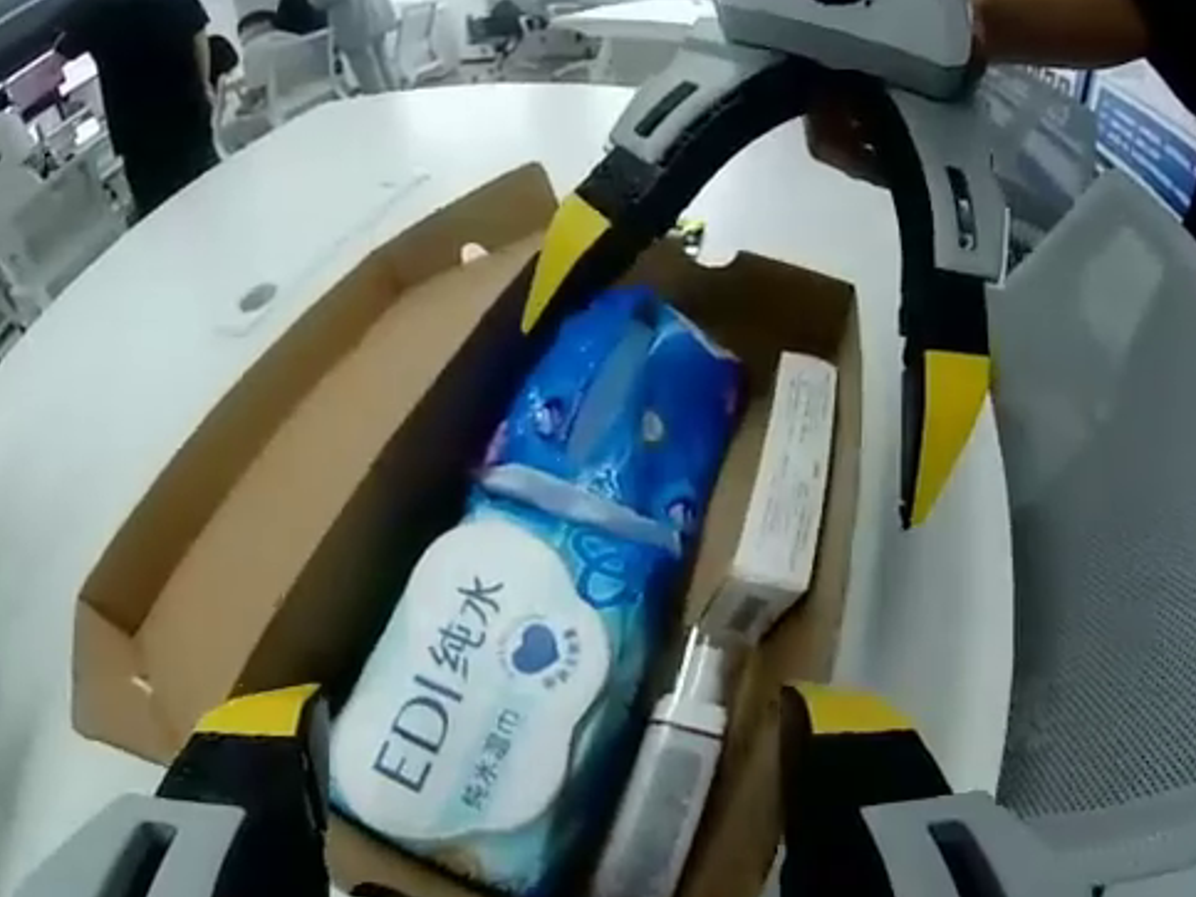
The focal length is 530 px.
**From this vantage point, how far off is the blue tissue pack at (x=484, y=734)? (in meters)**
About 0.142 m.

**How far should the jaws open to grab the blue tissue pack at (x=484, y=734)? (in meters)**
About 0.080 m.

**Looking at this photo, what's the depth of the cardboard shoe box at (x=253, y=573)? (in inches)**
About 6.8 in.

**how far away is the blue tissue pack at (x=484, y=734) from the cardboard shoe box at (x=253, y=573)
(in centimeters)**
About 10.5 cm.

